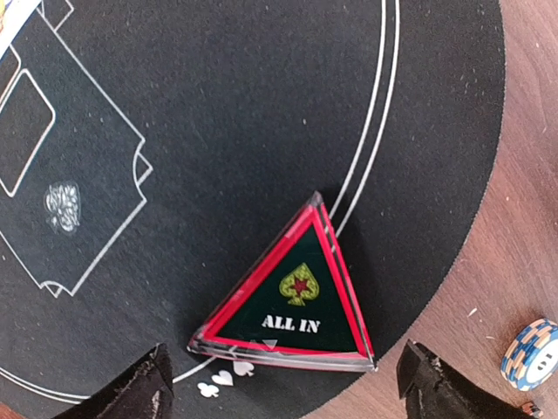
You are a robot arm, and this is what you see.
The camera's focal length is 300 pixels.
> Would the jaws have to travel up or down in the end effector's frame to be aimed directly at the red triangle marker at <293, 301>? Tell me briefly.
Move up.
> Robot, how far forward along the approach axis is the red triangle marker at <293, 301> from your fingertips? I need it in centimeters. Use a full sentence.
The axial distance from the jaws to the red triangle marker at <293, 301> is 1.0 centimeters.
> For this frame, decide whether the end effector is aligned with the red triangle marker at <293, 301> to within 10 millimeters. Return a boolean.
false
